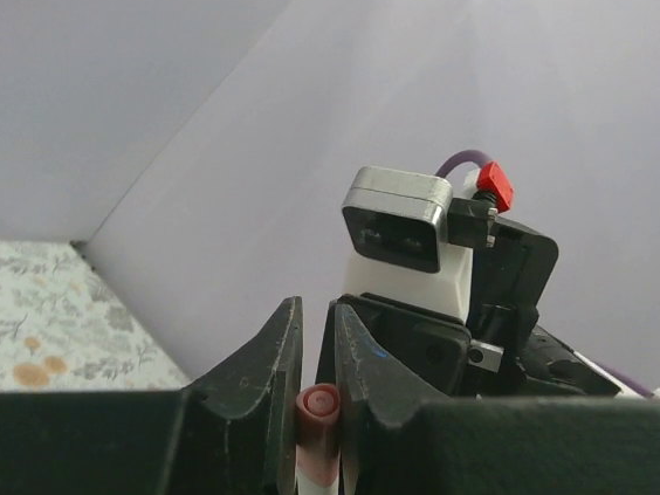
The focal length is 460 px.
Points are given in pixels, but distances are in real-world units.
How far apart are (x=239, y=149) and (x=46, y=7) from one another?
355 millimetres

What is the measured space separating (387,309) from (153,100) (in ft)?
2.156

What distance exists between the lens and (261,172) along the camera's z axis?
788 millimetres

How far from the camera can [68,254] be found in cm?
76.5

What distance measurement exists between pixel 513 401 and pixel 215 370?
0.220 feet

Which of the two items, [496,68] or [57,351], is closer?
[57,351]

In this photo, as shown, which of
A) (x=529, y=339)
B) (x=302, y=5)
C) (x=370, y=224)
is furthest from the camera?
(x=302, y=5)

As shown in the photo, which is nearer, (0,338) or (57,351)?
(0,338)

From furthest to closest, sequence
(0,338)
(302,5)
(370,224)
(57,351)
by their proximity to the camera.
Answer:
(302,5) > (57,351) > (0,338) > (370,224)

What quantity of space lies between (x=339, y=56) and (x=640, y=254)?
1.789ft

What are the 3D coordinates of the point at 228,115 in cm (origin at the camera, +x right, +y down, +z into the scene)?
(-17.8, -23.2, 80.8)

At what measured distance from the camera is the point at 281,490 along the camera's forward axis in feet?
0.240

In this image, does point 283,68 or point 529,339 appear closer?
point 529,339

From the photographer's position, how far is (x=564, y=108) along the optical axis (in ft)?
2.227

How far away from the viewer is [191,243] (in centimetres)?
80.7

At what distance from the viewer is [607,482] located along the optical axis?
0.030m

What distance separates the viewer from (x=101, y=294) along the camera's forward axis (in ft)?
2.441

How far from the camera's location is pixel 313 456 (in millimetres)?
104

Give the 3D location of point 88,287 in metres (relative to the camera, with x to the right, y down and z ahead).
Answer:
(-0.392, 0.064, 0.733)

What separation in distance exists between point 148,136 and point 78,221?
0.640 feet

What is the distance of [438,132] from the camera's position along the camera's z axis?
72.3 cm

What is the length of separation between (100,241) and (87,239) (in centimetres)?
2.4

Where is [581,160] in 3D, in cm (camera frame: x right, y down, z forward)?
(36.4, -12.5, 66.8)
